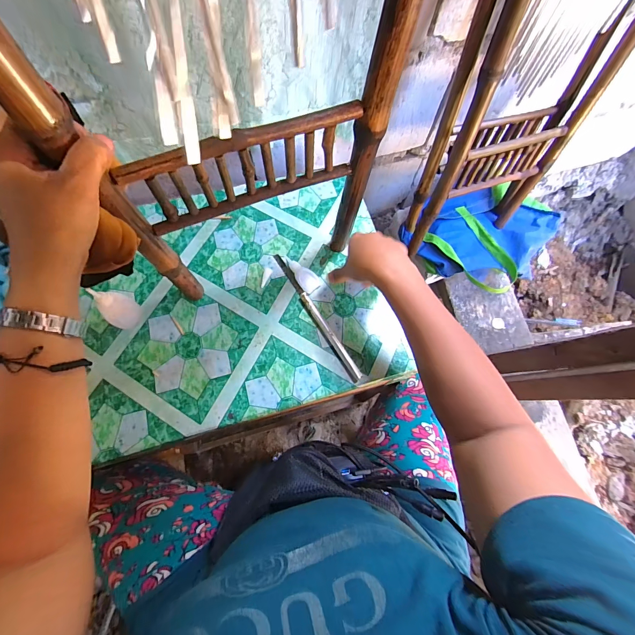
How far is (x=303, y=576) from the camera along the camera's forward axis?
0.254m

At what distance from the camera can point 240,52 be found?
44.0cm

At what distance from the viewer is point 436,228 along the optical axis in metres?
0.776

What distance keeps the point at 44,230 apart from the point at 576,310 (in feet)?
4.396

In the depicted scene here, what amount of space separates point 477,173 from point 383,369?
1.460 feet

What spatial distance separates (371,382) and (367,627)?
285 mm

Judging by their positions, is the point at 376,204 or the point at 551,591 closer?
the point at 551,591

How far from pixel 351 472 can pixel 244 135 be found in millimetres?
447

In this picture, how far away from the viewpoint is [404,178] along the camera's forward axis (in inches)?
32.15

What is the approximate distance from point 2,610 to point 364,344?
0.419m

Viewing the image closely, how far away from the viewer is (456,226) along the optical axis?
779 mm

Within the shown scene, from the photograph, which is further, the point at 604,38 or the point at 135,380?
the point at 604,38

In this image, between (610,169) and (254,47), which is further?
(610,169)

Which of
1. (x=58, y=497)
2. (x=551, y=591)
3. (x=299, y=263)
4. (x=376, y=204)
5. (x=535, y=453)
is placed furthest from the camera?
(x=376, y=204)

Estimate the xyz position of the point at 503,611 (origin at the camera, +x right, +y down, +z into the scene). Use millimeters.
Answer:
(121, 191, 206)

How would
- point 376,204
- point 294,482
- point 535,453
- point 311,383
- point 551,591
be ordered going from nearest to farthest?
point 551,591
point 535,453
point 294,482
point 311,383
point 376,204

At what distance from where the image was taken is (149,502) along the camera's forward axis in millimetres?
483

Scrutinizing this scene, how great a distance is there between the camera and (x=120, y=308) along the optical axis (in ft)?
1.438

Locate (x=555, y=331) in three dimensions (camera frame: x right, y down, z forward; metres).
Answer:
(0.755, 0.043, 1.009)

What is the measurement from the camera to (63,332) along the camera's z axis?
24.3 cm

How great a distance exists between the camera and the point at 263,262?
524 mm

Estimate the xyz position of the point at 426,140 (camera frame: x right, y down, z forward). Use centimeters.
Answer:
(24.9, -40.5, 72.8)

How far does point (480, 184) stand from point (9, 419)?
0.777 metres
